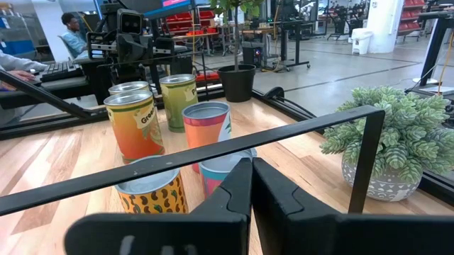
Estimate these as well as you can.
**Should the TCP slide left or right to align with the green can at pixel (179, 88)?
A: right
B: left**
B: left

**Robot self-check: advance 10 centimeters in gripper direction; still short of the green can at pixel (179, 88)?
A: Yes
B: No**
A: Yes

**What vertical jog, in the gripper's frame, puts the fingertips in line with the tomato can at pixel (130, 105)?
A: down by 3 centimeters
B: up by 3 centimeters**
A: down by 3 centimeters

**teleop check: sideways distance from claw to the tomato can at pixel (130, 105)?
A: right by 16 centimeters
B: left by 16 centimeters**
B: left by 16 centimeters

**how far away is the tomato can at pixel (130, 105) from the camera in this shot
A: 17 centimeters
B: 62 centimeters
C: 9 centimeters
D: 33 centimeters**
D: 33 centimeters

